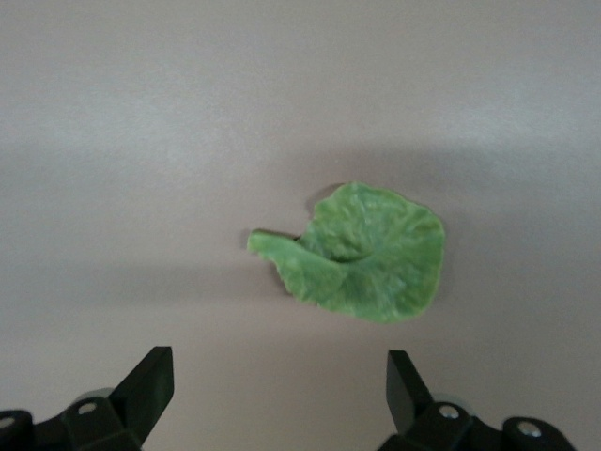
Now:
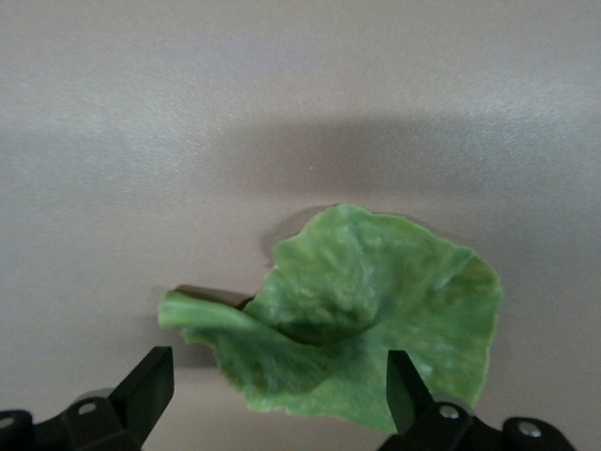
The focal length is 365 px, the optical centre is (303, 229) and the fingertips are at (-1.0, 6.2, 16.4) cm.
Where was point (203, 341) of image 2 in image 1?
[271, 259]
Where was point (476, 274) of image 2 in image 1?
[429, 223]
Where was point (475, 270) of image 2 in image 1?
[429, 221]
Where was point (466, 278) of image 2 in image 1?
[424, 226]
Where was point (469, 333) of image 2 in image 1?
[427, 261]
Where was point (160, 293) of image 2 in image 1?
[247, 232]
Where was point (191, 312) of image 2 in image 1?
[266, 242]
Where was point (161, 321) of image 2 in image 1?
[247, 247]
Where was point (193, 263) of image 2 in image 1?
[266, 215]
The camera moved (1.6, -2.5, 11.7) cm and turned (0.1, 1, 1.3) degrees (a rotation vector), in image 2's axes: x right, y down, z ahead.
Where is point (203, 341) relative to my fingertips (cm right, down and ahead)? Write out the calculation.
In image 1: (271, 259)
Lens distortion: small
Corrected for the turn = (271, 259) rotated by (-0.1, -1, -1.3) degrees = (265, 260)
Shift in y = 260 - 341 = -81 px
Pixels from centre = 260 - 229 = 31 px
Depth = (focal length * move down - pixels from centre * move ahead) / shift = (365 * (-2.5) - 31 * 11.7) / (-81) = (-912.5 - 362.7) / (-81) = -1275.2 / (-81) = 15.7 cm
Right of the camera = (x - centre x) * depth / focal length = (203 - 303) * 15.7 / 365 = -4.3 cm
Down from the camera = (y - centre y) * depth / focal length = (341 - 229) * 15.7 / 365 = 4.8 cm
Offset = (right, down, depth) - fingertips = (-4.3, 4.8, 15.7) - (-1.0, 6.2, 16.4) = (-3.3, -1.4, -0.7) cm
Between the fingers? maybe
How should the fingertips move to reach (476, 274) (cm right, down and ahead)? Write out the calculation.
In image 1: (429, 223)
Lens distortion: small
Corrected for the turn = (429, 223) rotated by (-0.1, -1, -1.3) degrees = (422, 221)
Shift in x = 422 - 476 = -54 px
Pixels from centre = 422 - 303 = 119 px
Depth = (focal length * move right - pixels from centre * move ahead) / shift = (365 * 1.6 - 119 * 11.7) / (-54) = (584 - 1392.3) / (-54) = -808.3 / (-54) = 15.0 cm
Right of the camera = (x - centre x) * depth / focal length = (476 - 303) * 15.0 / 365 = 7.1 cm
Down from the camera = (y - centre y) * depth / focal length = (274 - 229) * 15.0 / 365 = 1.8 cm
Offset = (right, down, depth) - fingertips = (7.1, 1.8, 15.0) - (-1.0, 6.2, 16.4) = (8.1, -4.4, -1.4) cm
Between the fingers? no
